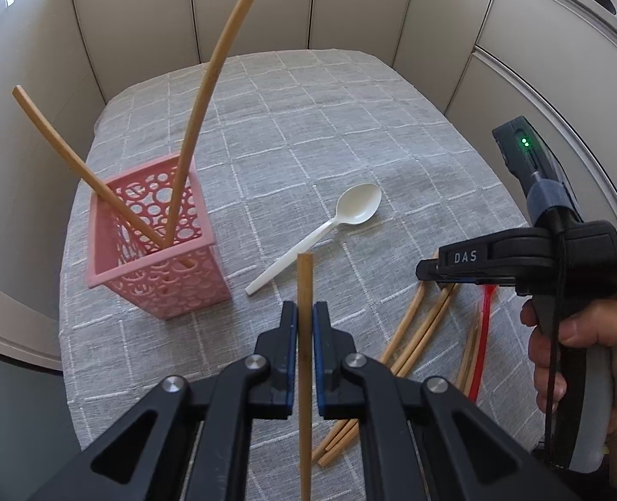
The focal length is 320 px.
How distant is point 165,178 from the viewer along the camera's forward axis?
15.5 cm

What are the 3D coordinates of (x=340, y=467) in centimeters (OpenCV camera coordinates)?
(2.5, 16.8, 15.3)

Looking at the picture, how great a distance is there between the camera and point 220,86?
0.36 meters

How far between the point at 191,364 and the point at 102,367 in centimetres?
9.0

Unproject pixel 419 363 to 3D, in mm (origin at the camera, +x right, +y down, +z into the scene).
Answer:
(94, 96, 197)

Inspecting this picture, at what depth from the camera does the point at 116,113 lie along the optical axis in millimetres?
326

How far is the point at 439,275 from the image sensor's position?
19.2 centimetres

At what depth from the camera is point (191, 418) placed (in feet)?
0.18

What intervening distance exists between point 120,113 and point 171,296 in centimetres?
38.4

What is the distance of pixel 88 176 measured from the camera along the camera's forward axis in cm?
11.8

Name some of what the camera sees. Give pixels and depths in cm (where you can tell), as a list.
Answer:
- glowing green lamp (525, 143)
- chopsticks (206, 101): 12.0 cm
- wall panels (143, 24)

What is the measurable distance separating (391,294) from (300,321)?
0.463 feet

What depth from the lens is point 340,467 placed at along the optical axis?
0.15 m

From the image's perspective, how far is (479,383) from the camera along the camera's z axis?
18.9 cm

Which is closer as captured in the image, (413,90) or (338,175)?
(338,175)

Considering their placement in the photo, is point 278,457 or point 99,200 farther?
point 278,457

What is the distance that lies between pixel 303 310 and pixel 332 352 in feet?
0.10

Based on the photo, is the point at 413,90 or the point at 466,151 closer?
the point at 466,151
